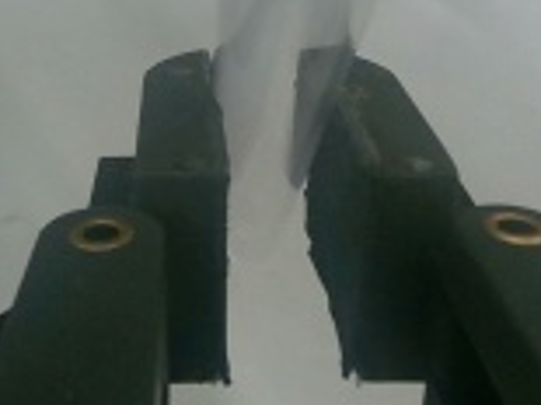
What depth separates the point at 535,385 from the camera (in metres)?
0.060

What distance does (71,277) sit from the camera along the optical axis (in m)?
0.067

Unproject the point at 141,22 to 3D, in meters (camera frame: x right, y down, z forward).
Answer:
(-0.044, -0.061, 0.249)

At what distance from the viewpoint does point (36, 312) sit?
6.3cm

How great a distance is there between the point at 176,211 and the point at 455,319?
0.096 feet

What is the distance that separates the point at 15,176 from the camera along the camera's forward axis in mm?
218

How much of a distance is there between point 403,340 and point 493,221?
0.016 metres

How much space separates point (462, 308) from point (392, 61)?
0.170 metres

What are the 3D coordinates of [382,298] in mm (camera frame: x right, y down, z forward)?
(12, 10, 83)

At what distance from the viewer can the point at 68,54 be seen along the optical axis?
0.243 meters

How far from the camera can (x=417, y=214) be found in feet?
0.264

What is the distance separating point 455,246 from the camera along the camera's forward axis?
3.00 inches

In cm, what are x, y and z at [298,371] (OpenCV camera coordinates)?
(0.6, 3.9, 18.4)

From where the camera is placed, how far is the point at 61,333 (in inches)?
2.39

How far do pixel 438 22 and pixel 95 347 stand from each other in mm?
204

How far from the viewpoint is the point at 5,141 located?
225 mm
